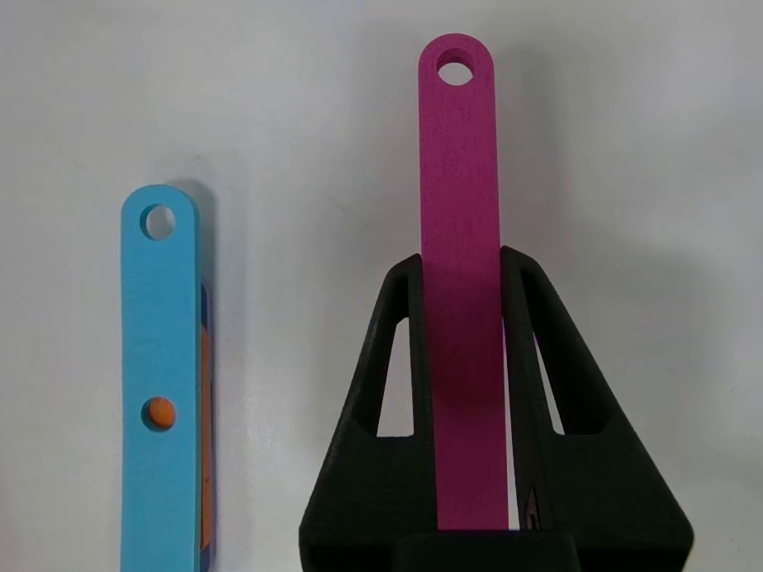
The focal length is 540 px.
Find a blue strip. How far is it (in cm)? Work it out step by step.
Pixel: (159, 385)
Edge pixels: (122, 380), (199, 381)
Span in the image = √((199 − 122)² + (381 − 380)²) = 77 px
Actual span ≈ 2.0 cm
Depth = focal length × actual span / span in the image = 540 × 2.0 / 77 = 14.0 cm
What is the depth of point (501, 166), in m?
0.146
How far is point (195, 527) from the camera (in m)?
0.139
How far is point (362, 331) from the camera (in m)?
0.148
